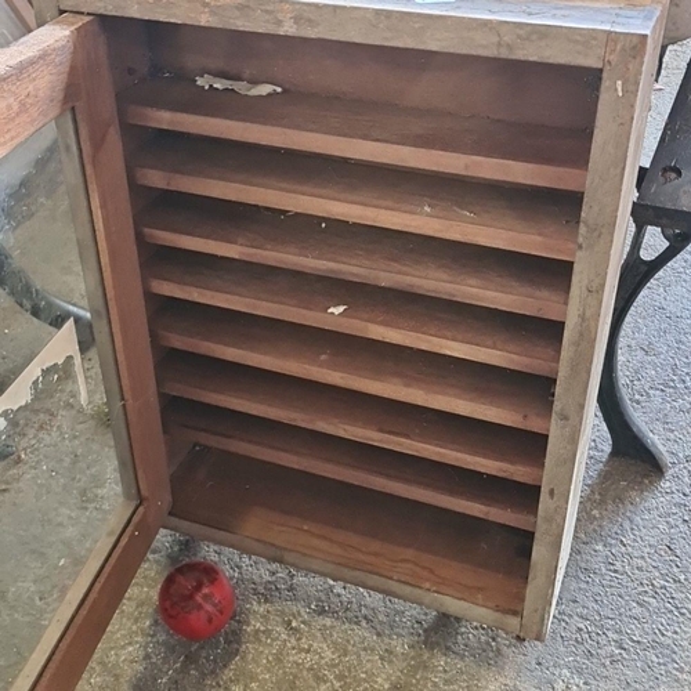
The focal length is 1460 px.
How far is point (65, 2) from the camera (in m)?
1.34
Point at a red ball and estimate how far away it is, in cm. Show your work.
Pixel: (196, 600)
Endpoints: (191, 640), (203, 561)
Size in pixels = √((203 − 191)² + (640 − 561)²) = 80 px
Actual size ≈ 9.3 cm
Distance from the camera = focal length × actual size / size in pixels = 1460 × 9.3 / 80 = 169.7 cm
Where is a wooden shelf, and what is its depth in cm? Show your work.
Pixel: (368, 133)
Endpoints: (119, 100), (588, 158)
Size in pixels = √((588 − 119)² + (158 − 100)²) = 473 px
Actual size ≈ 45.0 cm
Distance from the camera = focal length × actual size / size in pixels = 1460 × 45.0 / 473 = 138.9 cm
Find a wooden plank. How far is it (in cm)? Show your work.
Pixel: (588, 311)
Endpoints: (532, 637), (659, 18)
Size in pixels = √((659 − 532)² + (637 − 18)²) = 632 px
Actual size ≈ 58.5 cm
Distance from the camera = focal length × actual size / size in pixels = 1460 × 58.5 / 632 = 135.1 cm
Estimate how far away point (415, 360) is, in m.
1.56
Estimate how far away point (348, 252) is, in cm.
148.0
